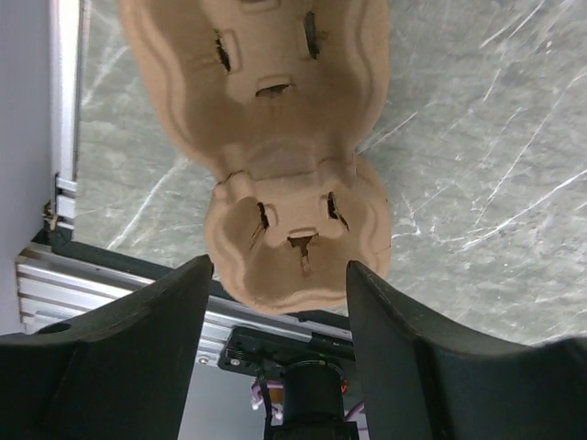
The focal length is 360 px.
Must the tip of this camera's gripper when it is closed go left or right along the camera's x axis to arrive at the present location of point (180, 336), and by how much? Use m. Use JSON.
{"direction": "left", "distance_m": 0.029}

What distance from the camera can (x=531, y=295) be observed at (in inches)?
13.40

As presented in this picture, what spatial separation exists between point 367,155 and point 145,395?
20.7 cm

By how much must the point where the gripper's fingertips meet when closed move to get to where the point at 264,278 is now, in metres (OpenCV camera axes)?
(-0.013, 0.020, 0.096)

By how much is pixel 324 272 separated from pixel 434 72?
14.3 centimetres

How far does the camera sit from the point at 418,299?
0.343 metres

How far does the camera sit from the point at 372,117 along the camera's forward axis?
0.529 ft

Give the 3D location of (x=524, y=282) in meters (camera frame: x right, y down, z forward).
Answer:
(0.215, 0.056, 0.330)

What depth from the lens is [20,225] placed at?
11.52 inches

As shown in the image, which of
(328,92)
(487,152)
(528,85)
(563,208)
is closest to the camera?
(328,92)

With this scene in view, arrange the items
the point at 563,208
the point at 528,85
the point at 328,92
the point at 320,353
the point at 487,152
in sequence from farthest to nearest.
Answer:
1. the point at 320,353
2. the point at 563,208
3. the point at 487,152
4. the point at 528,85
5. the point at 328,92

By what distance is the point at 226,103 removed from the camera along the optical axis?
0.191 m

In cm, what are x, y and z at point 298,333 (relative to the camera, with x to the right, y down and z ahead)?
(0.7, 11.6, 37.4)

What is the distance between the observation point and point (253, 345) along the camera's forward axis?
0.372 m

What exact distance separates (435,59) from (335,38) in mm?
90

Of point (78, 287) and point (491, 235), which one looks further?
point (78, 287)

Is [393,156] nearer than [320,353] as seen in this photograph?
Yes

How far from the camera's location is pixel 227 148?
18.0 cm

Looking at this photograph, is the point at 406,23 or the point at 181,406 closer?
the point at 181,406

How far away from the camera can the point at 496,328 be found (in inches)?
14.63

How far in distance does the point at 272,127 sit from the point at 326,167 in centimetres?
3.3

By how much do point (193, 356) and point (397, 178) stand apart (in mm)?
193

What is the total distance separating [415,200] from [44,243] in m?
0.327

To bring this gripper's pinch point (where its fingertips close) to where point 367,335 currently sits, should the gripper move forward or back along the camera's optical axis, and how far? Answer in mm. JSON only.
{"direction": "back", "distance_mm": 42}

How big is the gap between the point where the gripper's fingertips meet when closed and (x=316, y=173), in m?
0.054

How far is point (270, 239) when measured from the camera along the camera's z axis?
0.847ft

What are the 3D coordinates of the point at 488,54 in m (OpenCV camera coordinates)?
(0.116, -0.099, 0.210)
